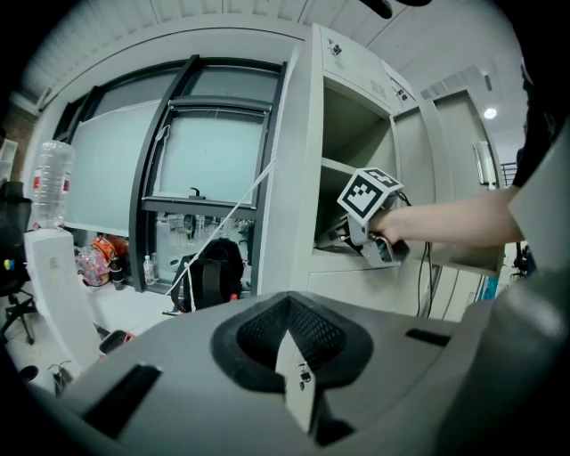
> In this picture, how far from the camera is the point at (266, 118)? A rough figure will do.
86 centimeters from the camera.
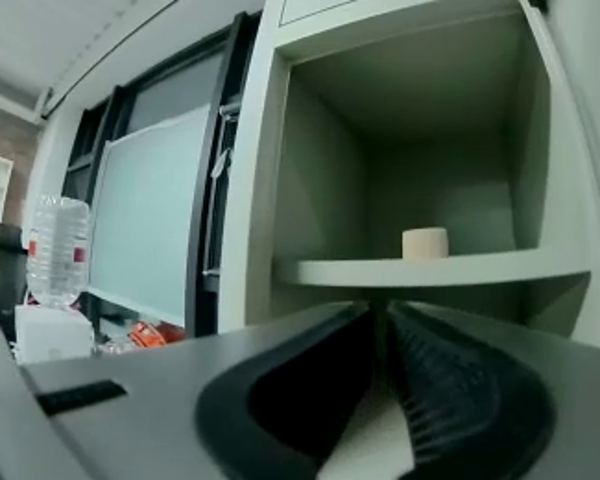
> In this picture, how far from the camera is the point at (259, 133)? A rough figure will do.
24 centimeters from the camera.
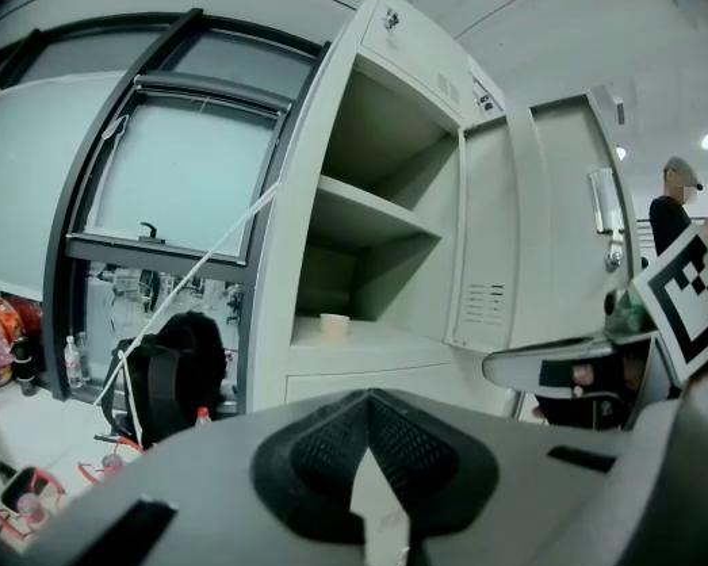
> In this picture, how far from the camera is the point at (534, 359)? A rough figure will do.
10 centimeters from the camera.
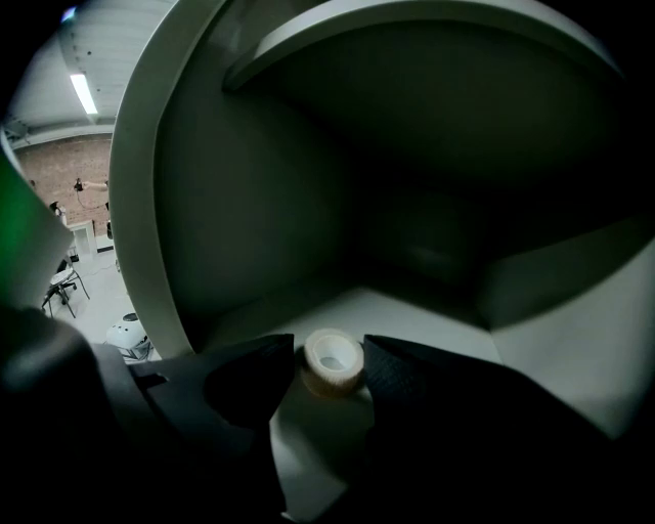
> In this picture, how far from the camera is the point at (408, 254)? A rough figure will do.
34 centimeters from the camera.
